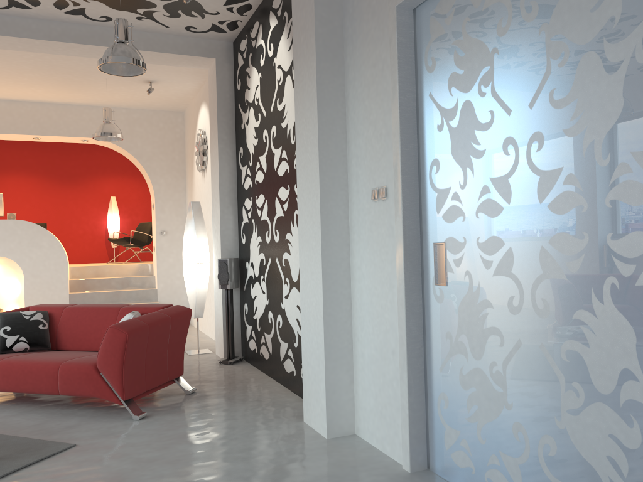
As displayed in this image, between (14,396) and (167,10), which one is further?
(167,10)

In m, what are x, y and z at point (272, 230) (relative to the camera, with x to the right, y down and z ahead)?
(-0.45, -0.09, 5.05)

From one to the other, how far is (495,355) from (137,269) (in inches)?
311

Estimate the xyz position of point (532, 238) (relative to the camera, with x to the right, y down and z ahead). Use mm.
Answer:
(850, -9, 2240)

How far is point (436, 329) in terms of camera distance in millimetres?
2876

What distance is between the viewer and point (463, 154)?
2635 mm

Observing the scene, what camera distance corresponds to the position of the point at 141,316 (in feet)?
14.3

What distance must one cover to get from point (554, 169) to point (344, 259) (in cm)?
166

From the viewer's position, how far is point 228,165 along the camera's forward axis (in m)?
6.13

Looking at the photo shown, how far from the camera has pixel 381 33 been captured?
3143mm

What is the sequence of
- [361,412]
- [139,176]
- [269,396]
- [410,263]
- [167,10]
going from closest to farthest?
[410,263] < [361,412] < [269,396] < [167,10] < [139,176]

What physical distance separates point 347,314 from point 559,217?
5.63ft

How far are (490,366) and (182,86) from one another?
21.5ft

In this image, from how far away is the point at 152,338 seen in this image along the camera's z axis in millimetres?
4305

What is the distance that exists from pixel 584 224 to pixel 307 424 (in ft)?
8.01

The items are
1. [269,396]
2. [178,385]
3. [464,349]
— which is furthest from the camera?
[178,385]

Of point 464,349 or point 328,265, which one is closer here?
point 464,349

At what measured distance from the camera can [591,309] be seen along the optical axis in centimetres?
199

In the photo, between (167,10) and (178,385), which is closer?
(178,385)

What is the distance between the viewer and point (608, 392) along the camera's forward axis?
193 centimetres

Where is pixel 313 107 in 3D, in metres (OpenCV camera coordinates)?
(-0.05, -0.85, 3.56)

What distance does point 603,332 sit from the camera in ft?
6.39

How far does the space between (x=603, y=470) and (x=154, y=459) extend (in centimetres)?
239
